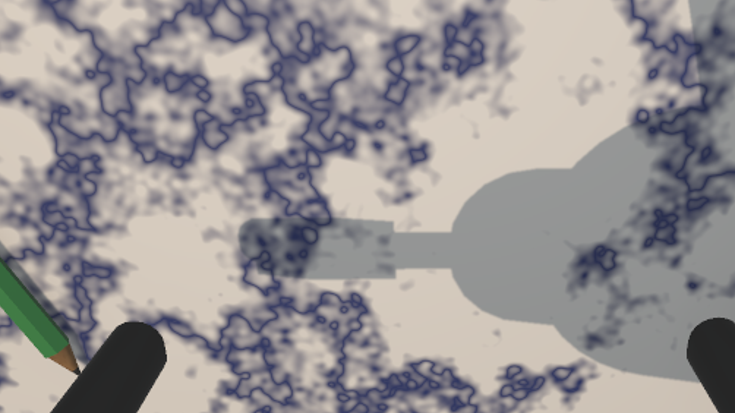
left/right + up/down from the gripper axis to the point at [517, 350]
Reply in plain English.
In the wrist camera view, aligning the jaws with the point at [517, 350] takes a move of 26 millimetres right and 39 millimetres down.
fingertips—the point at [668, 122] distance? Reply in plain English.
The point at [668, 122] sits 84 millimetres from the gripper's fingertips.
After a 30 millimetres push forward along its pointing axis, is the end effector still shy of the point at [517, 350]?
Yes.
